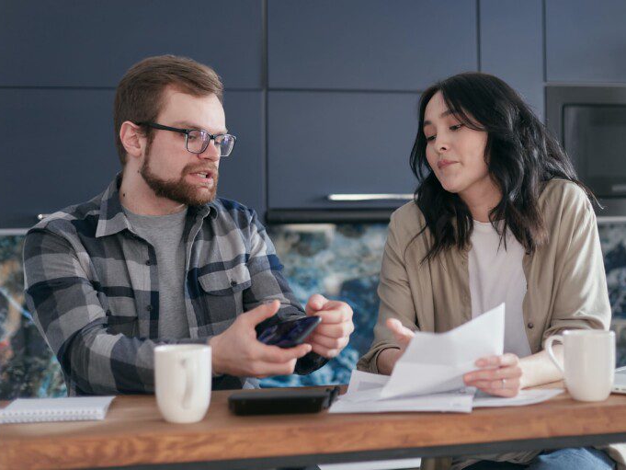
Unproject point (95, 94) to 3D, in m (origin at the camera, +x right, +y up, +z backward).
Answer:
(-0.69, 0.45, -2.41)

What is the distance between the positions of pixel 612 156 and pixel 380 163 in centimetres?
86

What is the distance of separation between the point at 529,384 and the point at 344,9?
5.35 ft

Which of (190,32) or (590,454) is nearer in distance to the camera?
(590,454)

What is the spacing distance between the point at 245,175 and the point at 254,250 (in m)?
0.72

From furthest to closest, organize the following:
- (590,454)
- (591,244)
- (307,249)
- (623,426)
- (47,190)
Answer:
(307,249)
(47,190)
(591,244)
(590,454)
(623,426)

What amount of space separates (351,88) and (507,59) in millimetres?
577

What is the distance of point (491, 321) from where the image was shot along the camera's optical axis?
1091 millimetres

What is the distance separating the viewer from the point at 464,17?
8.70 ft

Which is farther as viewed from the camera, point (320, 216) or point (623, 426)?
point (320, 216)

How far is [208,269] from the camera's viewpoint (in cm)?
173

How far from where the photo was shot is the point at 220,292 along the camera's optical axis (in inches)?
68.1

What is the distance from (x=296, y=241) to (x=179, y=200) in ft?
3.76

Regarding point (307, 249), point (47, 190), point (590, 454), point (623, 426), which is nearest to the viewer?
point (623, 426)

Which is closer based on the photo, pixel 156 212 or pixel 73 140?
pixel 156 212

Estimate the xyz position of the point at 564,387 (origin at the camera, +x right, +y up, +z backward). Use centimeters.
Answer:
(42, -25, -126)

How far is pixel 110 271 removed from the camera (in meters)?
1.65

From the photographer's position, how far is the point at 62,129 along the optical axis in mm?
2400

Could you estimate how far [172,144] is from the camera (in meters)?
1.74

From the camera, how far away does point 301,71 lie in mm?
2545

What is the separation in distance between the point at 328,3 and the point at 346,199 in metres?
0.66

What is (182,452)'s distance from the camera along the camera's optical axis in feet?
3.17

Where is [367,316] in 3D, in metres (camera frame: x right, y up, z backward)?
(0.21, -0.31, -2.89)
